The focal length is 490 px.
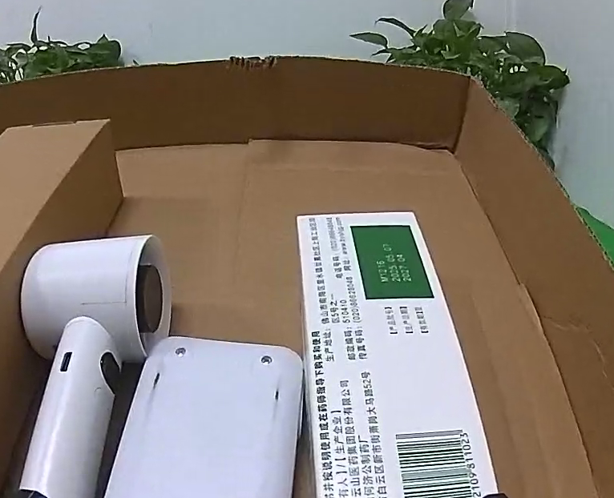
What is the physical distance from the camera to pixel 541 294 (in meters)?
0.256

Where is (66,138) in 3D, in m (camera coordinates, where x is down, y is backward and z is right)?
(-0.077, -0.285, -0.149)

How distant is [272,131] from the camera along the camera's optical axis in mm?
382

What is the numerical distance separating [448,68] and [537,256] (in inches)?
29.91

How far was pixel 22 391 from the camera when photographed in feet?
0.631

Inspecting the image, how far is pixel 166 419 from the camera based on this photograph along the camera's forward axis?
0.175m

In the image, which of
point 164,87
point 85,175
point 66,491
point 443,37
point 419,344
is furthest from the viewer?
point 443,37

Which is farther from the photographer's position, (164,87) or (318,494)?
(164,87)

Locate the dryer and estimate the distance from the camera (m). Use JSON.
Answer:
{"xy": [87, 355], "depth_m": 0.184}

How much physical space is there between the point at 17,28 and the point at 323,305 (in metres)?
1.248

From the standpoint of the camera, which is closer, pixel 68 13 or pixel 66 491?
pixel 66 491

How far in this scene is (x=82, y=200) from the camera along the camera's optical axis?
27.0 centimetres

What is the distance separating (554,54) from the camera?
34.37 inches

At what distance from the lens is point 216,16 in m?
1.068

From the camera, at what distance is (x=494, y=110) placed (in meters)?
0.328

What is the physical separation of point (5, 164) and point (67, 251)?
0.348 feet

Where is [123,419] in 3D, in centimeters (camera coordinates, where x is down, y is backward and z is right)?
(7.1, -19.1, -7.9)

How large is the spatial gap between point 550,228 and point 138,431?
23.4 cm
